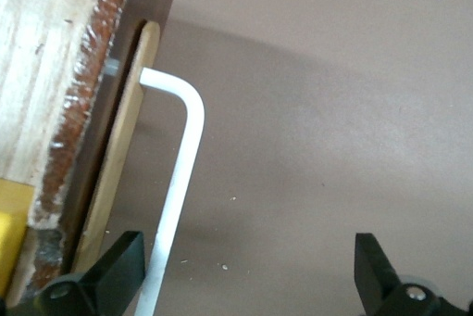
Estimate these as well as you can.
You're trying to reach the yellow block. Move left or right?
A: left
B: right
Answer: A
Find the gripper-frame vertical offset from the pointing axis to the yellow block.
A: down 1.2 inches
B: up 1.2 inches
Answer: B
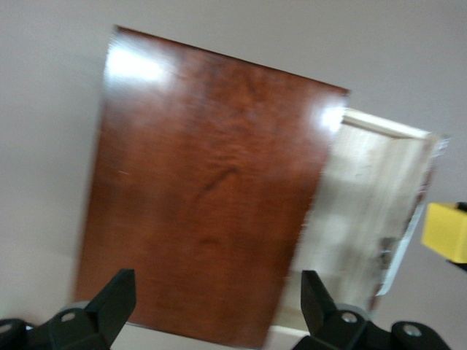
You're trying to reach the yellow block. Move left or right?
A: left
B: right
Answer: B
